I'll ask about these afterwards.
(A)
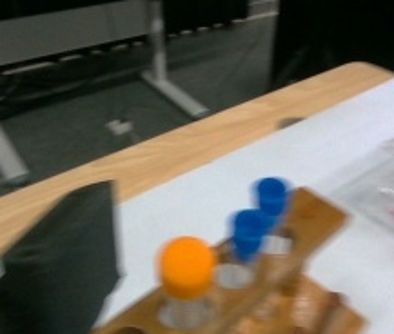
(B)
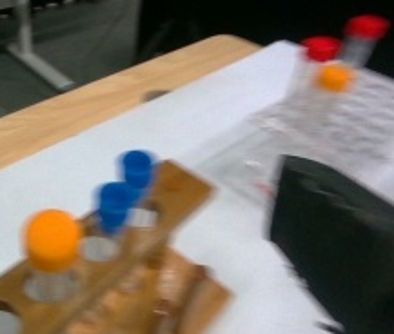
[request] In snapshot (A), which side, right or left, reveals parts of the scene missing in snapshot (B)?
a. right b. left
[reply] b
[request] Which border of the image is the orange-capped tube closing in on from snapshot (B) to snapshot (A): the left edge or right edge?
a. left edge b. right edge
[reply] b
